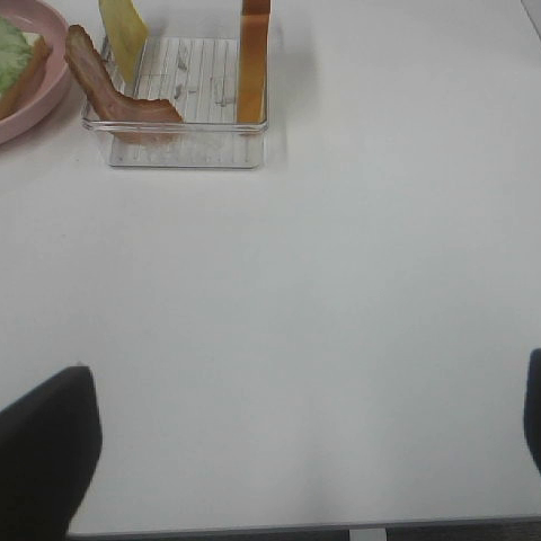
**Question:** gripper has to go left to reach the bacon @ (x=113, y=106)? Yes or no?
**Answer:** yes

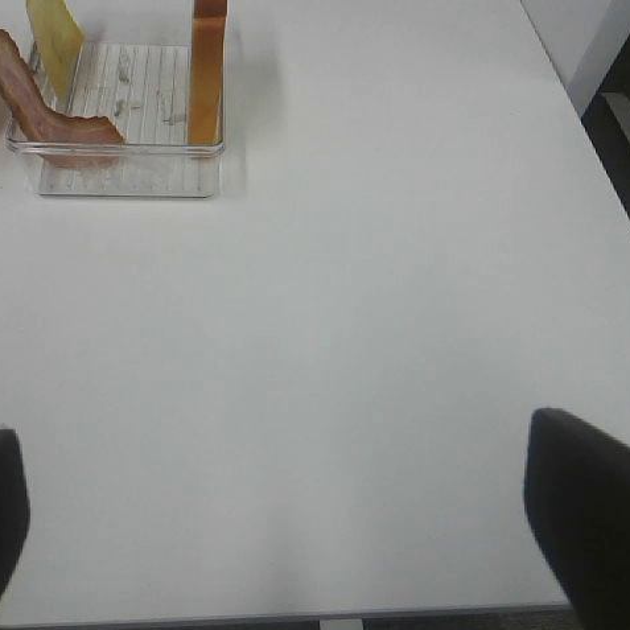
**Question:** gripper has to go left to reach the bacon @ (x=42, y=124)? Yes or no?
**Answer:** yes

